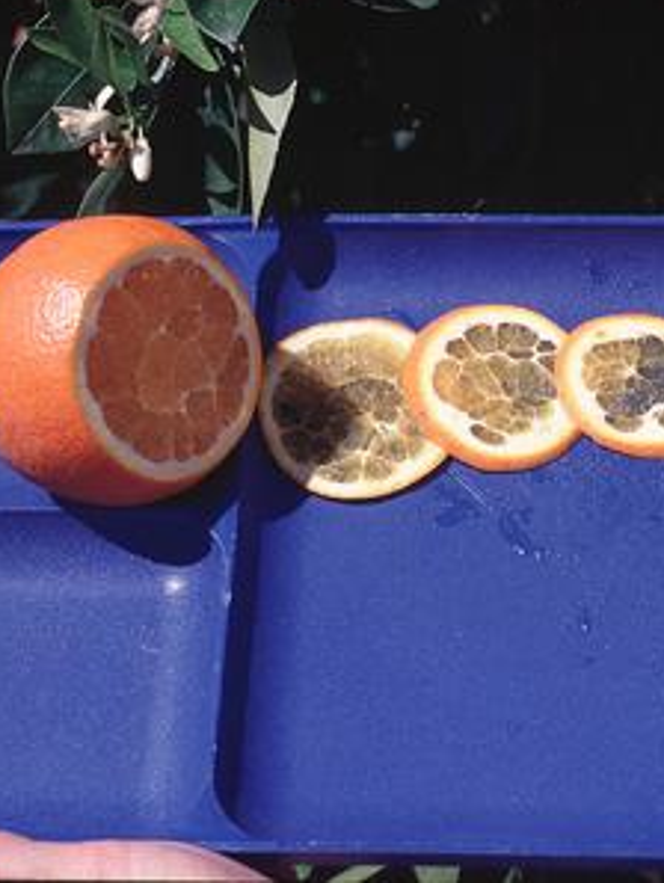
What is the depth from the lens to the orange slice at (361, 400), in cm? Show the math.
Edges: (270, 451), (446, 452)
Actual span parallel to the image plane: about 5.1 cm
Span in the image = sqrt((446 - 270)^2 + (452 - 451)^2) = 176 px
Focal length: about 2010 px
Distance from the camera = focal length * actual span / span in the image = 2010 * 5.1 / 176 = 58.2 cm
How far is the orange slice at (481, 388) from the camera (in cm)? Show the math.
Edges: (405, 387), (560, 388)
Actual span parallel to the image plane: about 4.5 cm
Span in the image = sqrt((560 - 405)^2 + (388 - 387)^2) = 155 px
Distance from the camera = focal length * actual span / span in the image = 2010 * 4.5 / 155 = 58.4 cm
